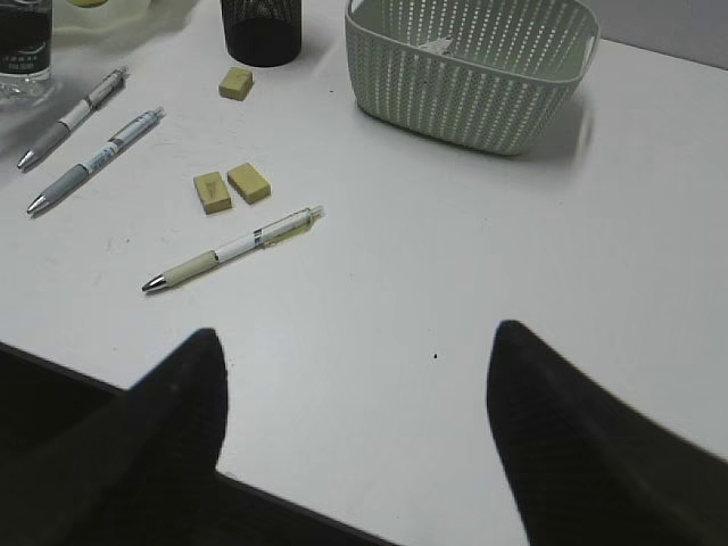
<question>0.047 meters: is the yellow-brown eraser @ 213,193 wider than that? Answer in JSON.</question>
<answer>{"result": false}</answer>
